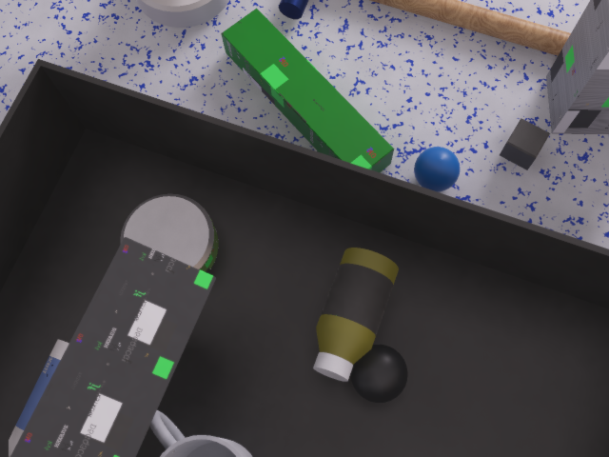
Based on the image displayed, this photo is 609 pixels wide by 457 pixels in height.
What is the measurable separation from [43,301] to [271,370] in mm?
222

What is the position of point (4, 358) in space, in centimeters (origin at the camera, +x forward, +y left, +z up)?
(62.6, 27.0, -11.7)

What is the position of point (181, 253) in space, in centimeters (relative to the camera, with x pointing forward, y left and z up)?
(61.6, 10.9, -2.2)

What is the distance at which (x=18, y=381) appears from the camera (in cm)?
61.9

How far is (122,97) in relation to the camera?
0.585 m

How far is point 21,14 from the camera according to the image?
0.746 meters

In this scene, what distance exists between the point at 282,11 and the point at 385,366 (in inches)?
15.30

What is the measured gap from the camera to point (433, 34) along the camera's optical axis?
2.377 feet

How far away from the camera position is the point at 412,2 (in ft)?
2.338

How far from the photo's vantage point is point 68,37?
2.413 feet

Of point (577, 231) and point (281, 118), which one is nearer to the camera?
point (577, 231)

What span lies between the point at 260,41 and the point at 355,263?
0.256 m

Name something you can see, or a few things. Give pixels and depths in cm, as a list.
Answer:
- ball (380, 374): 56.5 cm
- box (304, 93): 66.6 cm
- mug (192, 443): 54.5 cm
- can (174, 229): 62.3 cm

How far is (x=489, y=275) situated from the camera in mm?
638

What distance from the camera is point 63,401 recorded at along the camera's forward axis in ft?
1.307

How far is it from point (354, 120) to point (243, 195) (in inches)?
5.07
